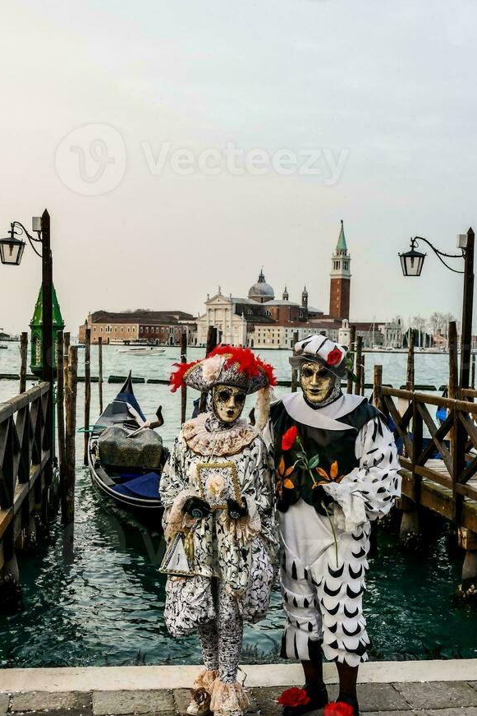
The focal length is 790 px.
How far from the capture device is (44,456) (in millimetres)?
8169

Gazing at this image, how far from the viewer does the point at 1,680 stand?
3099mm

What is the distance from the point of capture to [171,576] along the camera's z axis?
2847 mm

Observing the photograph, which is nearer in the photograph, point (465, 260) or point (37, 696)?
point (37, 696)

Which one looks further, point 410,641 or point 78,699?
point 410,641

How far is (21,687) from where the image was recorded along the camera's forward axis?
3.04 meters

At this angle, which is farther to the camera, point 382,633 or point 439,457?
point 439,457

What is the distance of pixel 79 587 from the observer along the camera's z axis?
6.29m

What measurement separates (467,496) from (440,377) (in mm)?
57296

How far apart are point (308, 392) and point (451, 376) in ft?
23.0

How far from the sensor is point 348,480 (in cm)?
284

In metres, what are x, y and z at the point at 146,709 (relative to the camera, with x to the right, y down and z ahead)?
(-0.34, 1.29, 2.89)

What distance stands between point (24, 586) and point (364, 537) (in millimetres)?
4149

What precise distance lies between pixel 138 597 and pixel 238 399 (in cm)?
369

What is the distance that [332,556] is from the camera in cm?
286

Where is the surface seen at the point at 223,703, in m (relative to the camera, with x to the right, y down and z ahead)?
(-0.05, 1.20, 2.73)

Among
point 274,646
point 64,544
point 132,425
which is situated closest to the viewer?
point 274,646

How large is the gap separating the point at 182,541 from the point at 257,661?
1971 mm

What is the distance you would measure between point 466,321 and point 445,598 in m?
4.10

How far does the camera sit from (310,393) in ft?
9.59

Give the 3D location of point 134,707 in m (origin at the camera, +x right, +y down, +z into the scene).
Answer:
(-0.38, 1.29, 2.90)

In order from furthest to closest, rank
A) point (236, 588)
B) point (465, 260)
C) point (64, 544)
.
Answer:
point (465, 260) → point (64, 544) → point (236, 588)

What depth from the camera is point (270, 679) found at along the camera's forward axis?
323 cm
